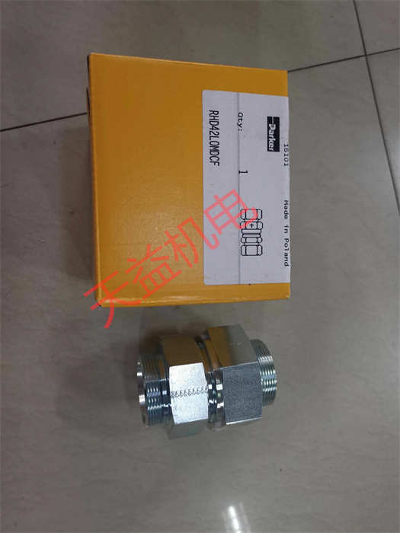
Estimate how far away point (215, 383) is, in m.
0.272
